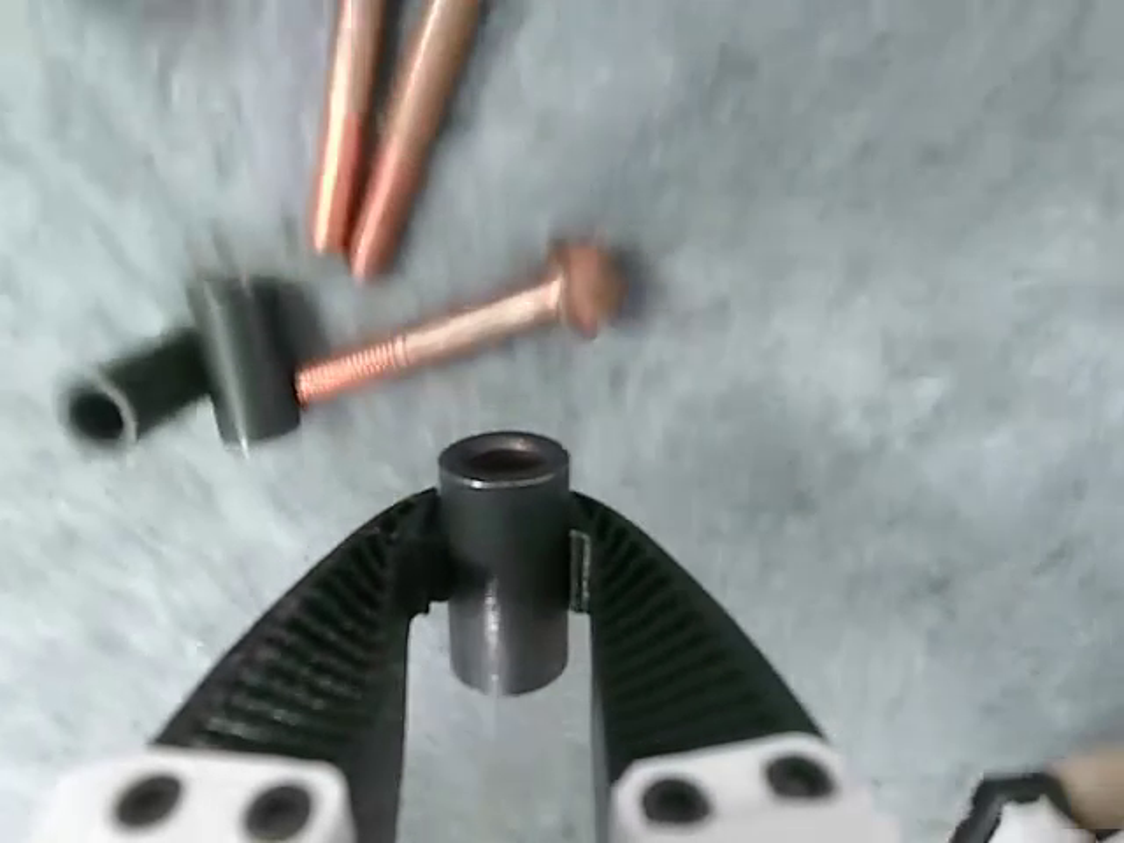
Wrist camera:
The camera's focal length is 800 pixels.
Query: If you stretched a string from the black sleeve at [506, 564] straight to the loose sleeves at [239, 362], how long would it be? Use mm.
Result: 74
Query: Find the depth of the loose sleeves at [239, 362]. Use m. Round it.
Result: 0.16
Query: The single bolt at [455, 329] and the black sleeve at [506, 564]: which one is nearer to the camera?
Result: black sleeve
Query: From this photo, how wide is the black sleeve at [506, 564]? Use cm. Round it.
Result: 2
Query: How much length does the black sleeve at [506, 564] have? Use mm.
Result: 43
